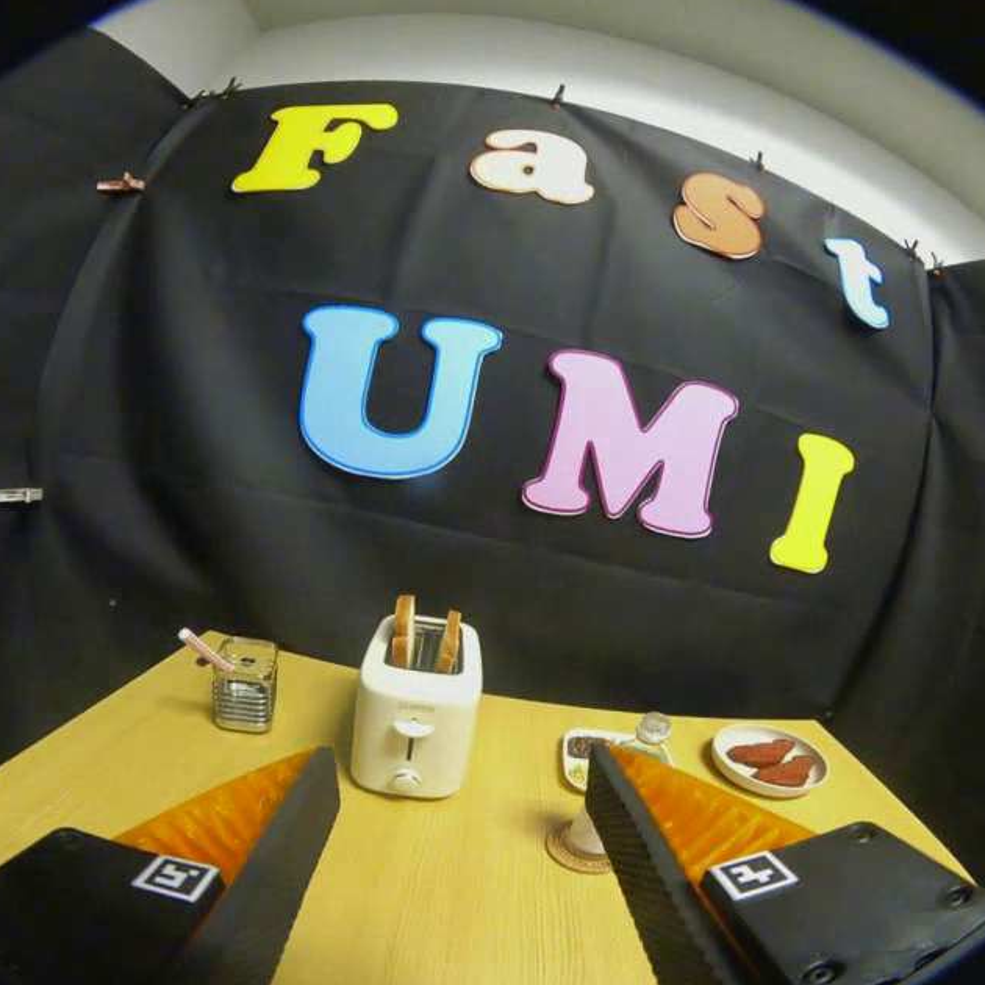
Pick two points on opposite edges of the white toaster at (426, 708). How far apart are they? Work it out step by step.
Real size ≈ 11.3 cm
Edges: (357, 700), (475, 714)
Size in the image = sqrt((475 - 357)^2 + (714 - 700)^2) = 119 px
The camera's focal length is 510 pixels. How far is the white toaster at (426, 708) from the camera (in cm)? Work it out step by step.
Distance from the camera = focal length * real size / size in the image = 510 * 11.3 / 119 = 48.4 cm
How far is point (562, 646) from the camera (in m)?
0.874
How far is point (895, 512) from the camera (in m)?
0.916
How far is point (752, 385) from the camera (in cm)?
84.2
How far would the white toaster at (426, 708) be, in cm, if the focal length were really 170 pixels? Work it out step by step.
Distance from the camera = focal length * real size / size in the image = 170 * 11.3 / 119 = 16.1 cm
